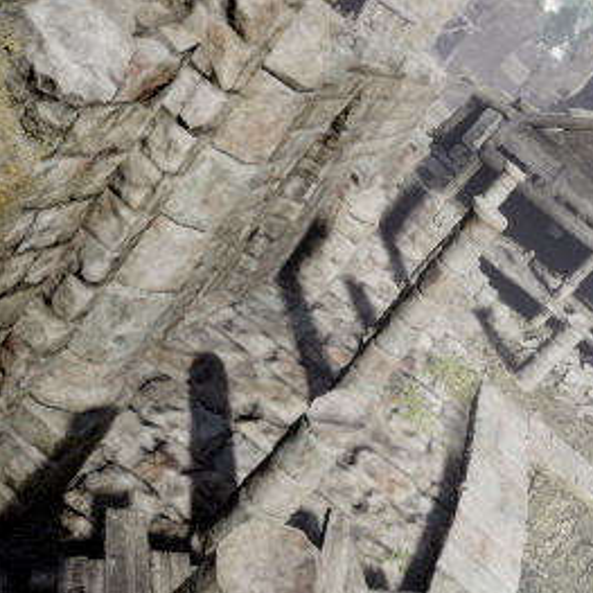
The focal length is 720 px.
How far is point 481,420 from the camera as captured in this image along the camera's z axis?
1333 centimetres

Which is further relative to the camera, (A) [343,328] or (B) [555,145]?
(B) [555,145]

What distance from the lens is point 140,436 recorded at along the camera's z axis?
8.69 metres

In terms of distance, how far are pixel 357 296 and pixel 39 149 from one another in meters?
11.6

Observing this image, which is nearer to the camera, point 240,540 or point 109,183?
point 240,540

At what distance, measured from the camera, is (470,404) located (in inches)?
571

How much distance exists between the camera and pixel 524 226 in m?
22.6

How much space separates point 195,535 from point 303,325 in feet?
18.4

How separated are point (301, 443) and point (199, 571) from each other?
3.58 m

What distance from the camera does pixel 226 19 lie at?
465cm

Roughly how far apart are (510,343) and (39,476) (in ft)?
47.6

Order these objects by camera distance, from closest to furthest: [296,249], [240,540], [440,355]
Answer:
[240,540], [296,249], [440,355]

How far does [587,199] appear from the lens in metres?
20.8

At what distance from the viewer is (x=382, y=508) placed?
392 inches

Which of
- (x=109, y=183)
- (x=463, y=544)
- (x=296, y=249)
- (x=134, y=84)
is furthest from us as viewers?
(x=296, y=249)

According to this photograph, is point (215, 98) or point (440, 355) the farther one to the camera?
point (440, 355)

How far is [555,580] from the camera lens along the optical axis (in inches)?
452

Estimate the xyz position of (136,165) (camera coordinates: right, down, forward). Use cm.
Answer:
(-105, -91, 517)

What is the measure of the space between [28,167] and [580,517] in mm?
12355

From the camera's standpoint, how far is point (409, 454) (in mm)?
11395

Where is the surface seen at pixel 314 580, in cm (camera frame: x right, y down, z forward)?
(11, 128, 340)

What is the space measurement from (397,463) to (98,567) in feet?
17.5

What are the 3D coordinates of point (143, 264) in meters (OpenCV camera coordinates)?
(-1.10, -0.26, 5.75)
